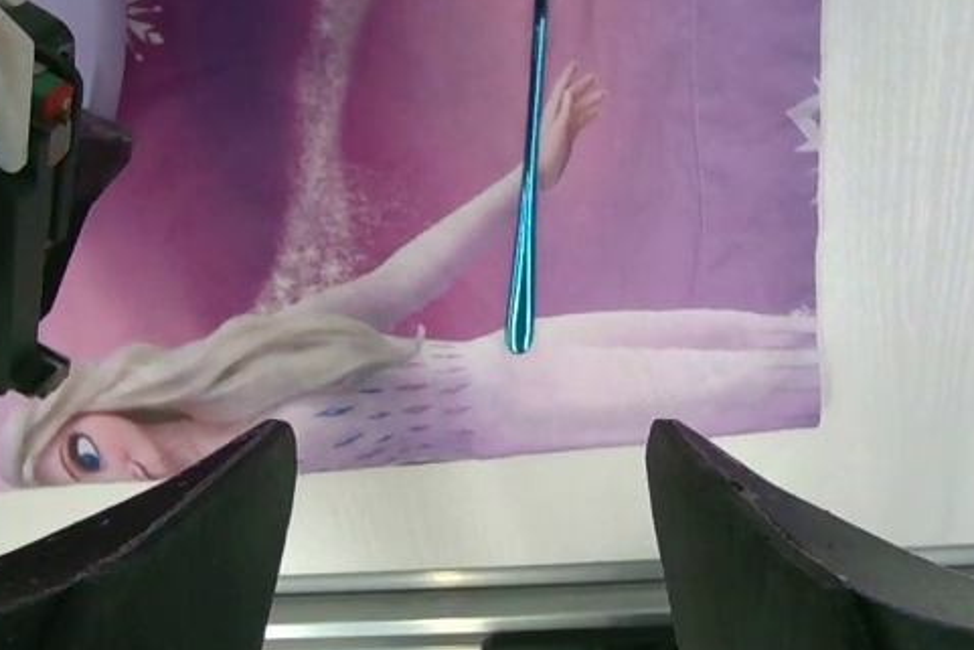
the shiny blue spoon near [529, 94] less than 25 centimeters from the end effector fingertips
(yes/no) yes
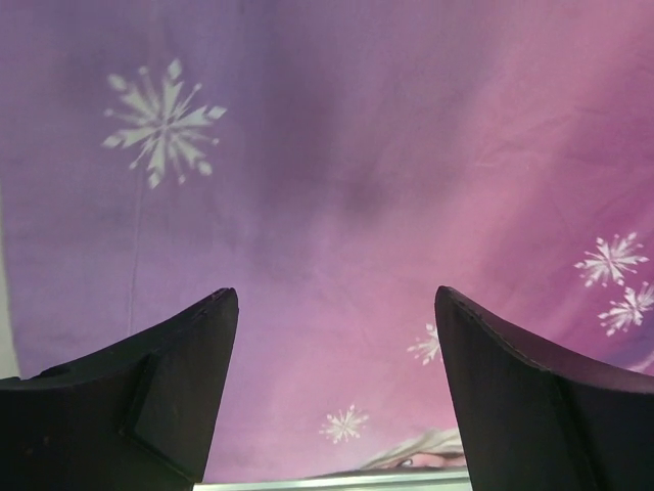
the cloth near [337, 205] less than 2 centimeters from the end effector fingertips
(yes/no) no
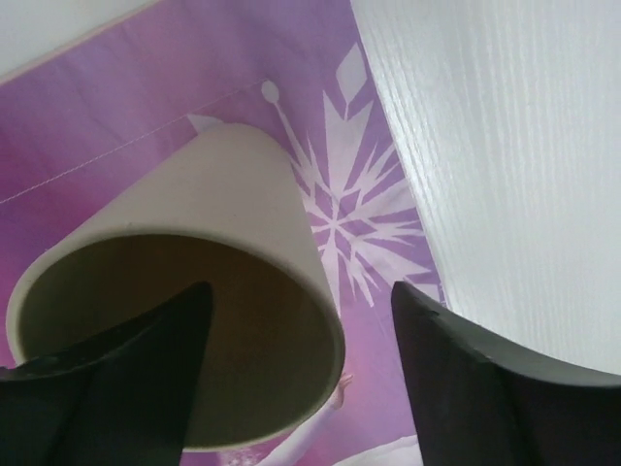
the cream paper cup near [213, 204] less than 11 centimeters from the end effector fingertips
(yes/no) yes
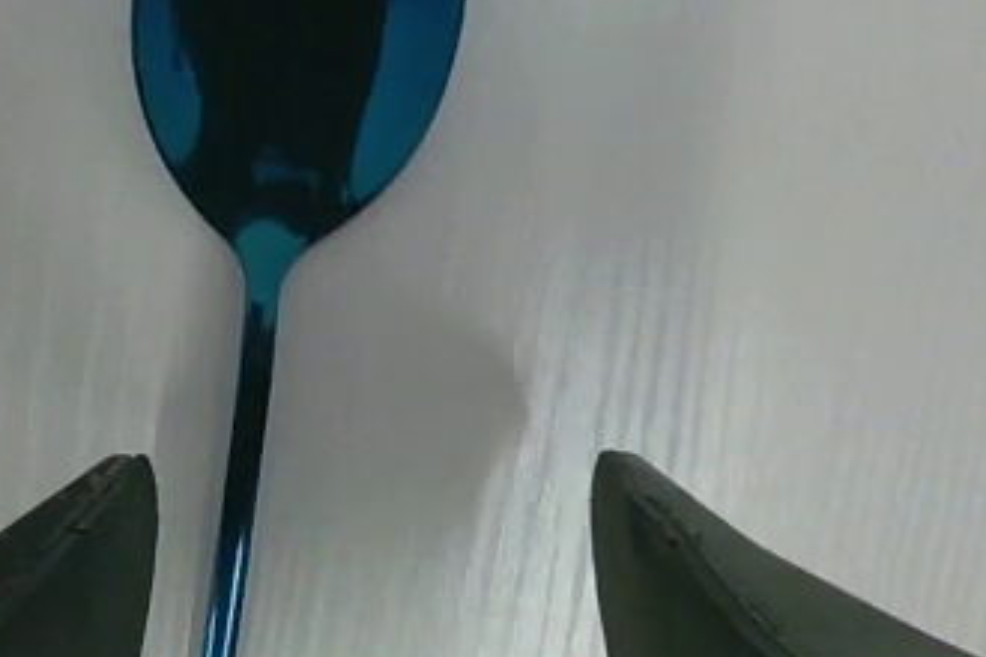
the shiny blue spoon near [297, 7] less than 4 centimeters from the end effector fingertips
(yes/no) no
